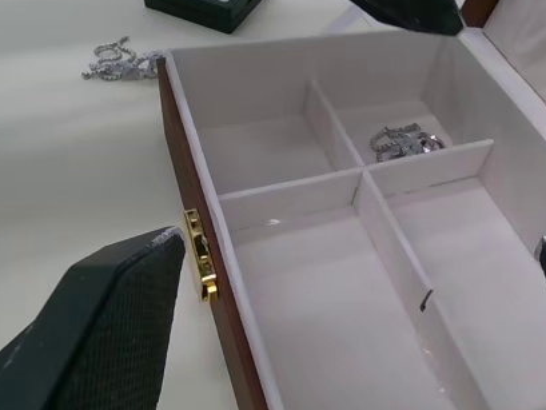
[INFO] distance from camera to point (x=429, y=138): 11.7 inches
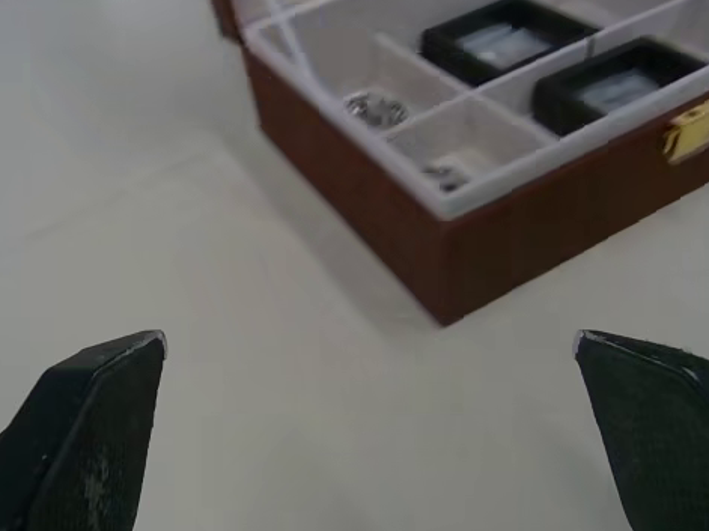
[INFO] distance from camera to point (x=628, y=271): 9.3 inches
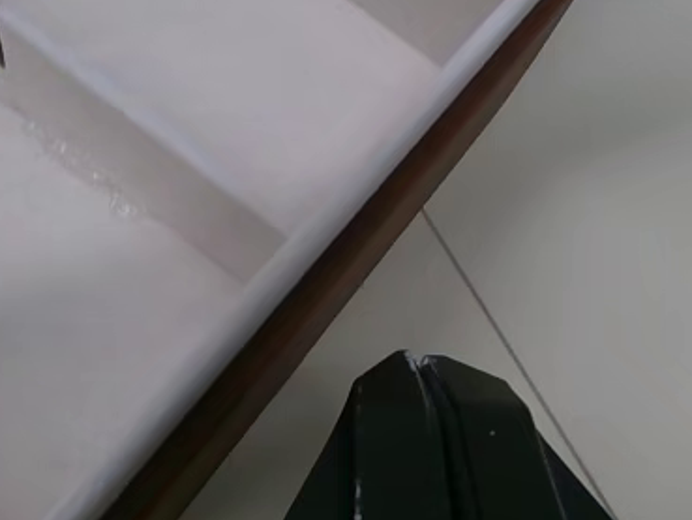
[INFO] distance from camera to point (x=74, y=169): 5.3 inches
